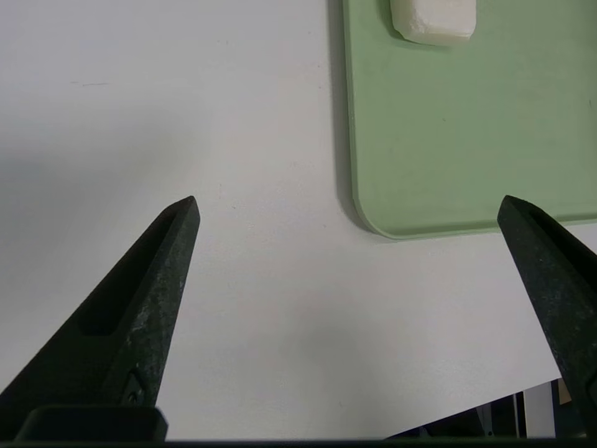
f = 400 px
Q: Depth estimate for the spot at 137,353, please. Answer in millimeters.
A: 79 millimeters.
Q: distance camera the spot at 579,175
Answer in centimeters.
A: 35.8 centimeters.
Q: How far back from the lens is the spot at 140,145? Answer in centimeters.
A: 22.2 centimeters.
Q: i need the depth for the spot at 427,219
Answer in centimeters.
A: 29.3 centimeters.
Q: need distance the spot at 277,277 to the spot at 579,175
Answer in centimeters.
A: 30.3 centimeters.
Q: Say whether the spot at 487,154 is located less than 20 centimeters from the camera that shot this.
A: No.
